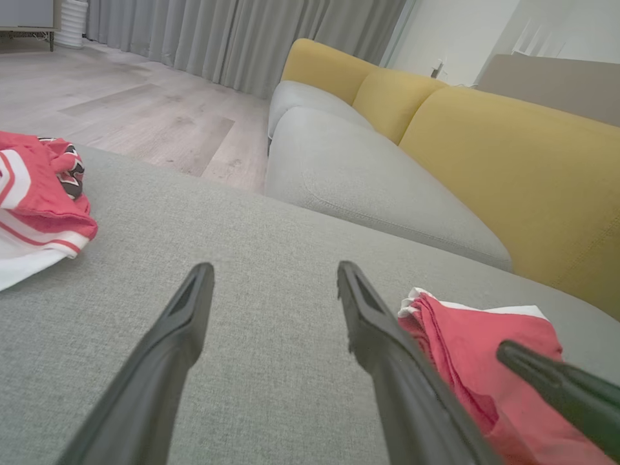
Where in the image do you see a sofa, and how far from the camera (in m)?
(538, 174), 0.863 m

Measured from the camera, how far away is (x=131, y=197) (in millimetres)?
321

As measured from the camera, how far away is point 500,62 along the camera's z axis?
5.342ft

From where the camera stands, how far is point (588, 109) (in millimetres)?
1075

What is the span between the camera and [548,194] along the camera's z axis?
81.9 centimetres

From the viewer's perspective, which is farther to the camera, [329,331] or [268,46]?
[268,46]

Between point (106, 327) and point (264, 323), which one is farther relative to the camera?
point (264, 323)

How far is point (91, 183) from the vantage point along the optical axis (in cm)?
31.9

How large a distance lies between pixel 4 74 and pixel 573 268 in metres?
2.486

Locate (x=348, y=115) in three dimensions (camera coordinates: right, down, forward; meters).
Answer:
(0.205, -0.633, 1.776)

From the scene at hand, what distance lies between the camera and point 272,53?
3365 millimetres

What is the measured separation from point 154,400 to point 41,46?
10.764 ft

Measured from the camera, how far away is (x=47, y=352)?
0.526 feet

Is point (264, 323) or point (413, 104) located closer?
point (264, 323)

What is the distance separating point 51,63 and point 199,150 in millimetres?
1420

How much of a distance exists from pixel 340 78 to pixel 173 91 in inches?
53.05

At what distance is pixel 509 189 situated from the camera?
0.934m

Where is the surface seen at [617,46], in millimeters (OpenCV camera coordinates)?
(1281, -779, 1400)
